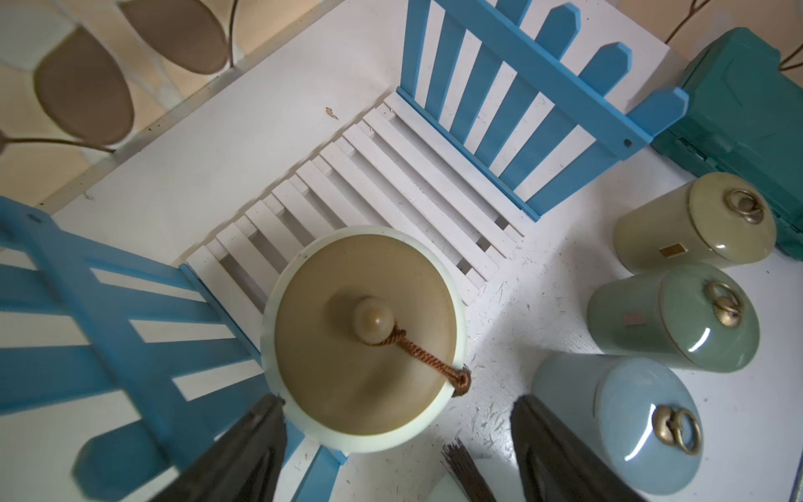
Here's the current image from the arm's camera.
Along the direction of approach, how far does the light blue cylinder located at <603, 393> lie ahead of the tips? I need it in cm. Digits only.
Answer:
6.7
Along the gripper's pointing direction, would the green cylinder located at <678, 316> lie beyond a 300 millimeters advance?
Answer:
no
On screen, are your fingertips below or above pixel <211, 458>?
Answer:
above
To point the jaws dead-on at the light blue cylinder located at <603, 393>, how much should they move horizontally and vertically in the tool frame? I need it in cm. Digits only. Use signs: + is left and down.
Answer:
-13.9, 8.1
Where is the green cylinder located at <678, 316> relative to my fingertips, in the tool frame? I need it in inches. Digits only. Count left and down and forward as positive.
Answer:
-8.3, 2.0, 4.2
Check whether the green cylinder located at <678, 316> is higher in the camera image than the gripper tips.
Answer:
yes
